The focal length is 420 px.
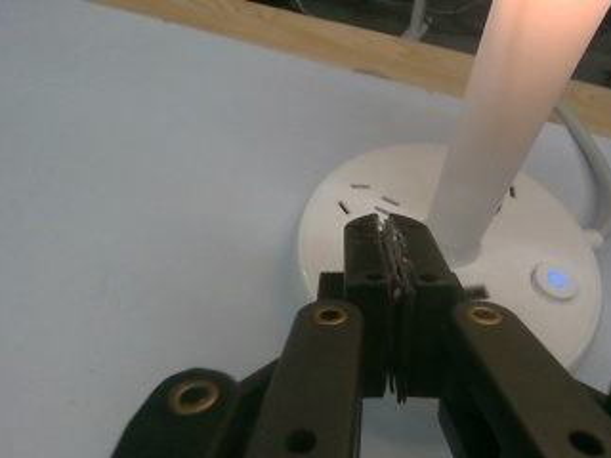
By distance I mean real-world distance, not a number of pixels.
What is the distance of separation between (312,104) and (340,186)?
10.4 cm

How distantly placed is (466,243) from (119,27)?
29.7 centimetres

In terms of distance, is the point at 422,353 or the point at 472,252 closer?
the point at 422,353

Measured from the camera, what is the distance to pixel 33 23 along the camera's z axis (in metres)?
0.31

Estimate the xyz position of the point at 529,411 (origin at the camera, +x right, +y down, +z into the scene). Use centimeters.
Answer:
(2.8, 2.2, 4.9)

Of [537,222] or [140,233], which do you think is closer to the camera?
[537,222]

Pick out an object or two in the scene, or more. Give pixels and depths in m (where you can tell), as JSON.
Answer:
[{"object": "round button", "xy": [554, 279], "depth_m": 0.145}, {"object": "pale table", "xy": [109, 191], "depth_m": 0.214}, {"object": "white cable", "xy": [610, 189]}, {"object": "stem", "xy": [499, 123], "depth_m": 0.104}]

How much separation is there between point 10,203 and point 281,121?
0.466ft

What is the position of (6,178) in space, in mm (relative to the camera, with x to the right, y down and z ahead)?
(-148, -25, 219)

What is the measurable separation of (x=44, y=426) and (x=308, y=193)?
0.459 ft

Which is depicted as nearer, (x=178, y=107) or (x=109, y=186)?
(x=109, y=186)

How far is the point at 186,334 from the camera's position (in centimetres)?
16.7

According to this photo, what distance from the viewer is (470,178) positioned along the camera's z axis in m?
0.12

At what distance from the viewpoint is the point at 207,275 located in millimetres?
184

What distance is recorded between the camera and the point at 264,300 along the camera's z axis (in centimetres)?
17.6

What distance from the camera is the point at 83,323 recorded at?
0.561 feet

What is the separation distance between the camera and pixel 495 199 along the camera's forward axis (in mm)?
126

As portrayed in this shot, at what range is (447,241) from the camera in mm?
145
